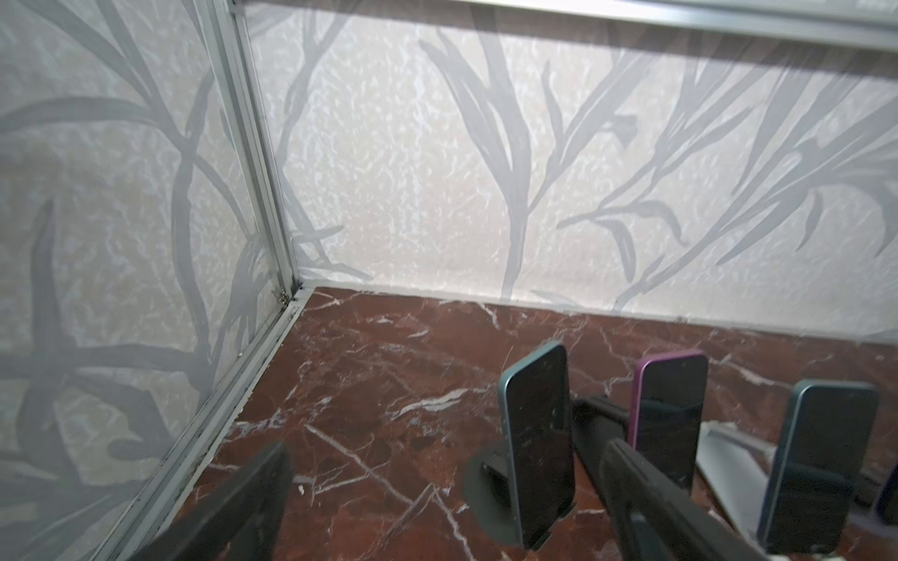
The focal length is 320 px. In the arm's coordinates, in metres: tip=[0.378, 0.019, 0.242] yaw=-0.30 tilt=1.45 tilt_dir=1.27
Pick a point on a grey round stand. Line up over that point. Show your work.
Grey round stand: at (485, 480)
Where the gripper would land: below the picture
Error right in the picture ≈ 0.057 m
Error up in the picture ≈ 0.110 m
Picture right, in the arm's axes = (cos(yaw), sin(yaw)) = (cos(-0.30), sin(-0.30)) = (0.955, -0.296)
Picture up, in the arm's axes = (-sin(yaw), cos(yaw)) = (0.296, 0.955)
Move = error right × picture right + error up × picture up = 0.057 × (0.955, -0.296) + 0.110 × (0.296, 0.955) = (0.087, 0.088) m
New position = tip + move = (0.378, 0.019) + (0.087, 0.088) = (0.465, 0.107) m
Length of the move = √(0.087² + 0.088²) = 0.124 m
Lined up before moving (within 0.02 m)? 0.124 ≥ 0.02, so no
